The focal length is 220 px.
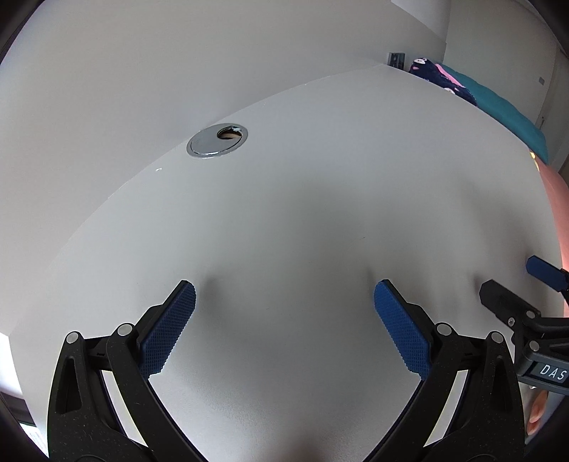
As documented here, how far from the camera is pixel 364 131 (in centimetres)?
20.7

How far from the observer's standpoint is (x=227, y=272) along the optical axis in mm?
120

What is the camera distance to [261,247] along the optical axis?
13.0 centimetres

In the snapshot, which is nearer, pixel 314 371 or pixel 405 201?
pixel 314 371

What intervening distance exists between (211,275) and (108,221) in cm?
11.6

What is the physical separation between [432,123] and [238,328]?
13.38 inches

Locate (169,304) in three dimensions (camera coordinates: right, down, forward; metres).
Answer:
(-0.050, 0.033, 0.081)

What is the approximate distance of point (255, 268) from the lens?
122 mm

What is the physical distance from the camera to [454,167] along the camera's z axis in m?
0.181

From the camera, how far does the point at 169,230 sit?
0.137 meters

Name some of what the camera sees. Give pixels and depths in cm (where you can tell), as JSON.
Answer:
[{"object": "white desk", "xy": [302, 178], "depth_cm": 16.3}, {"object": "chrome cable grommet", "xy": [217, 140]}]

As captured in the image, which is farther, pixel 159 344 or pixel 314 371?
pixel 314 371

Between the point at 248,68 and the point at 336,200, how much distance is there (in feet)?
0.667

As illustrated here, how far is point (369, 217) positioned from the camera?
14.2 centimetres

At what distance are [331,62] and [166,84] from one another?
0.304 m

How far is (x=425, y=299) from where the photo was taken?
0.107 m

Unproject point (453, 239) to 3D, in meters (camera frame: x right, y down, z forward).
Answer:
(0.128, 0.009, 0.130)

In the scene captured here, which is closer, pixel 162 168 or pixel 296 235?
pixel 296 235
